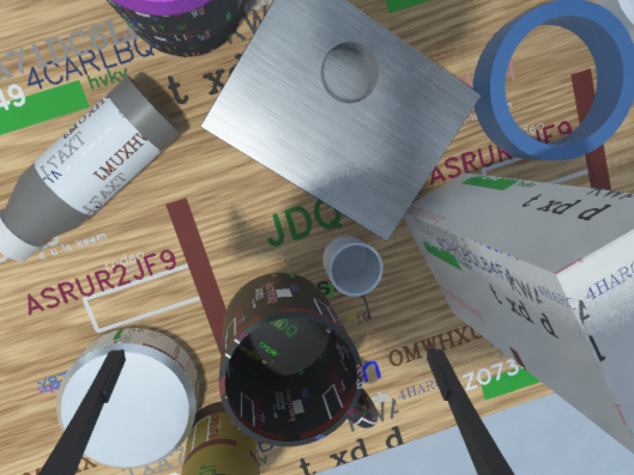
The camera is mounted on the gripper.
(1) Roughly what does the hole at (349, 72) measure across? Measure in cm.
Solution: 3.3 cm
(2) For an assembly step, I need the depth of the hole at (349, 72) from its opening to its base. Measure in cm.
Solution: 2.1 cm
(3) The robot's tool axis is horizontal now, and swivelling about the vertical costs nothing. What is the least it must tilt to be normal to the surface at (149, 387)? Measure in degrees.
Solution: 90 degrees
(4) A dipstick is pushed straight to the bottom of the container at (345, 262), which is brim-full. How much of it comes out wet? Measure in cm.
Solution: 3.0 cm
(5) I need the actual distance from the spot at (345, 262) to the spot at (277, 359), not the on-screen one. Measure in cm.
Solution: 8.1 cm
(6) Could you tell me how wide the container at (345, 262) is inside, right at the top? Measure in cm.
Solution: 3.0 cm
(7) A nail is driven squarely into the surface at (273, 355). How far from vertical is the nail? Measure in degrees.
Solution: 0 degrees
